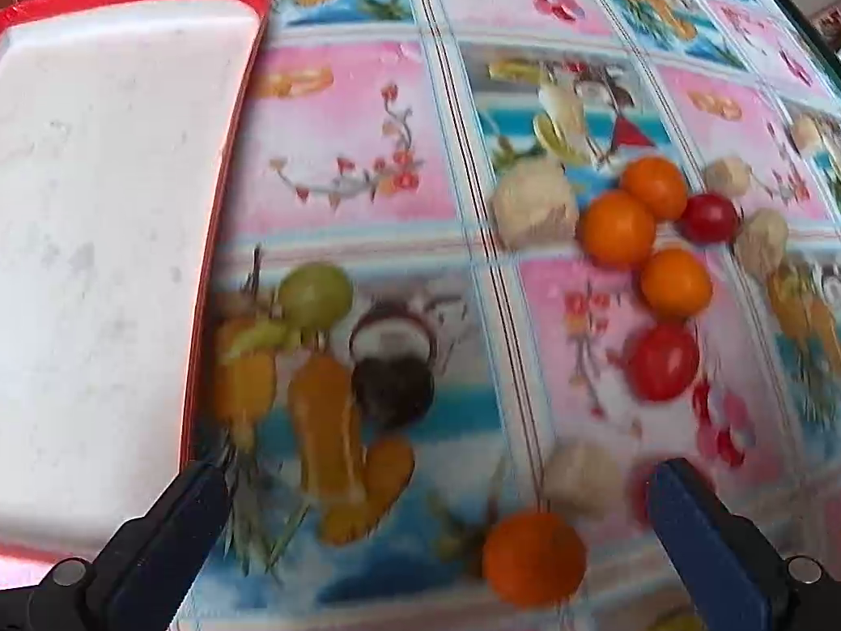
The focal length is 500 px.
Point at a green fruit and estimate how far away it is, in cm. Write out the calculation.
Location: (316, 292)
Endpoints: (288, 323), (342, 269)
Span in the image = √((342 - 288)² + (323 - 269)²) = 76 px
True span ≈ 2.8 cm
Depth = focal length · true span / span in the image = 500 · 2.8 / 76 = 18.4 cm
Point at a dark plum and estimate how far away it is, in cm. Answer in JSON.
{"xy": [393, 391], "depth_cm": 16.4}
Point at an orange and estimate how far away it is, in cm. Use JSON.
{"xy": [533, 556], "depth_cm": 14.1}
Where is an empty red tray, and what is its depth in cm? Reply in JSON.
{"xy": [40, 272], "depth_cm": 16.3}
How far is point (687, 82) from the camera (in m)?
0.303
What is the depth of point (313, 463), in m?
0.168
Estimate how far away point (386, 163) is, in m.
0.224
